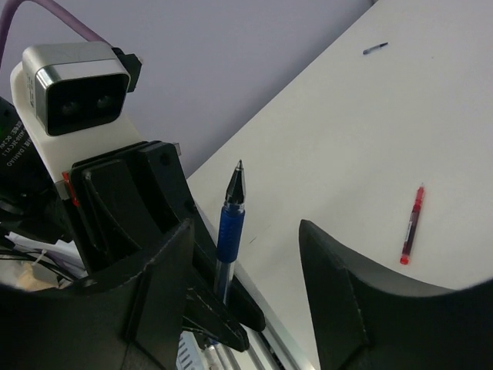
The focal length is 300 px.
Operator: Suppose someone rolled the blue pen at 233,208 directly at the red pen at 414,215. Would it head toward the left or right of the photo?
Robot: right
Operator: If the red pen at 414,215 were pushed straight toward the blue pen at 233,208, which way would it move from the camera's view, left or right?
Robot: left
